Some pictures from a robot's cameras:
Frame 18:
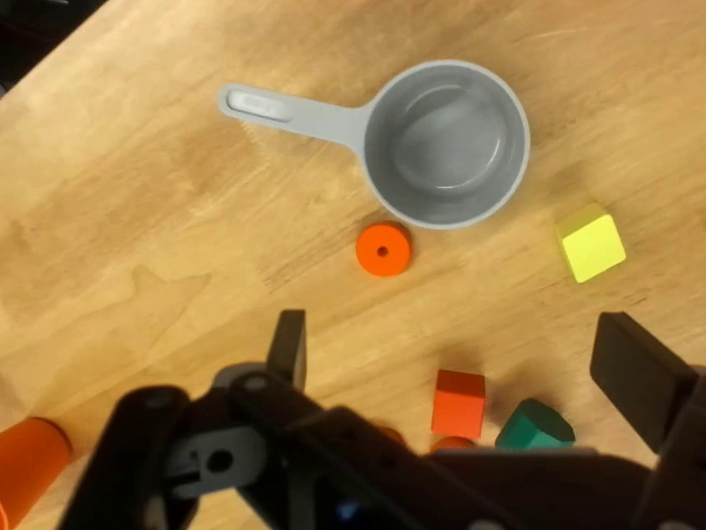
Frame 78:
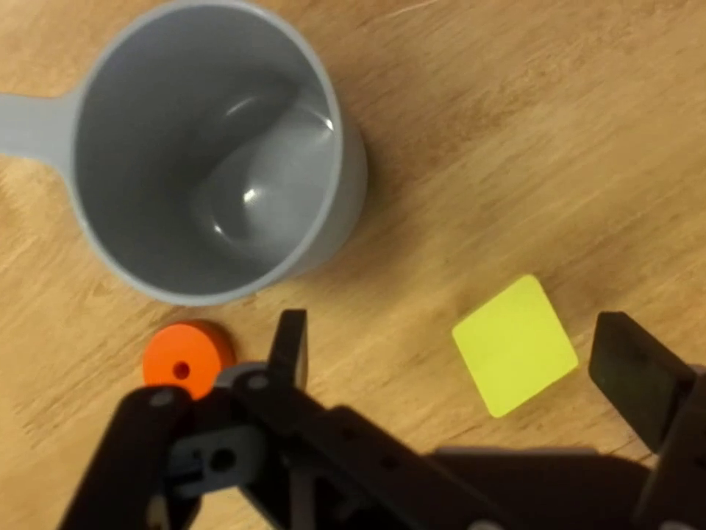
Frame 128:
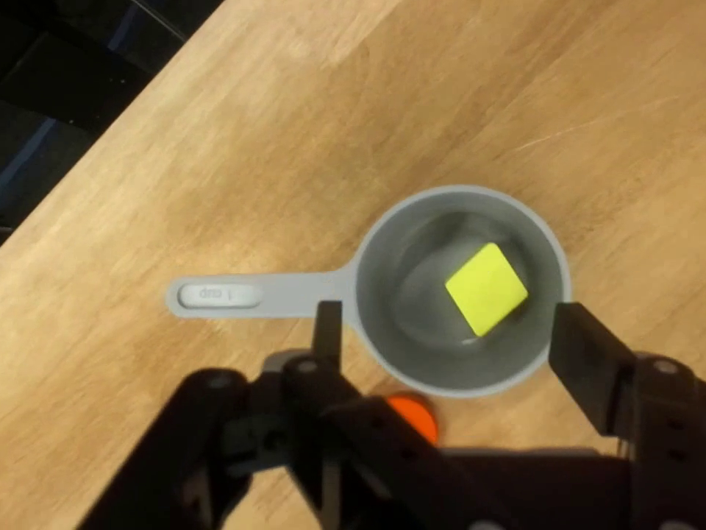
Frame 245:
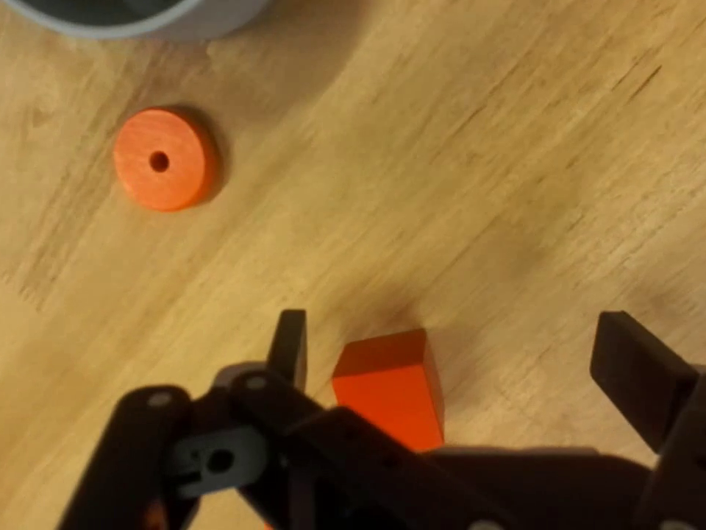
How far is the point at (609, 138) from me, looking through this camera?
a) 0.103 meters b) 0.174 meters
b) 0.174 meters
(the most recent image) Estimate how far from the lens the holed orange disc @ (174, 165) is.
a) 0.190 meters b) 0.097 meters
a) 0.190 meters
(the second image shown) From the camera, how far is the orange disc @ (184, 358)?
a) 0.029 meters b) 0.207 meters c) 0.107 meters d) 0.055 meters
b) 0.207 meters
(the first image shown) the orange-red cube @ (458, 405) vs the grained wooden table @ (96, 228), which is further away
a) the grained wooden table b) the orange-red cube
a) the grained wooden table
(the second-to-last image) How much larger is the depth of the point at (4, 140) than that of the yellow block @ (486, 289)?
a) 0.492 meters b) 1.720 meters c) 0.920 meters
c) 0.920 meters
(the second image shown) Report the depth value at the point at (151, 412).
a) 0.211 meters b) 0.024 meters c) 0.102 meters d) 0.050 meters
c) 0.102 meters
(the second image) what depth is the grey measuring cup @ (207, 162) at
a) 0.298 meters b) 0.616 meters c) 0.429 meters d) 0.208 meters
d) 0.208 meters
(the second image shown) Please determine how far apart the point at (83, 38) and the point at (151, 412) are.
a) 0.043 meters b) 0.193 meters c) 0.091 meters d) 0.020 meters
b) 0.193 meters
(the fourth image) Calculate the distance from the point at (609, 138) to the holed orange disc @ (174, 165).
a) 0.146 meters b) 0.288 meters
a) 0.146 meters
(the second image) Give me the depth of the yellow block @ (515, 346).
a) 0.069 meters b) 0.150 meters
b) 0.150 meters
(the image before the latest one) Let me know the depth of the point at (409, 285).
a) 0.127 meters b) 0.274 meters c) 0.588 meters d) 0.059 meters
b) 0.274 meters
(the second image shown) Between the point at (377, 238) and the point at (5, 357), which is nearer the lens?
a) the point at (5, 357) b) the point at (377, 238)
b) the point at (377, 238)
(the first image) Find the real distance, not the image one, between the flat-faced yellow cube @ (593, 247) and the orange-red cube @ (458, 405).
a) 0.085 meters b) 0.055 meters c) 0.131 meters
c) 0.131 meters
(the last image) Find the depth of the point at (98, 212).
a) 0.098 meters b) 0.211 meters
b) 0.211 meters
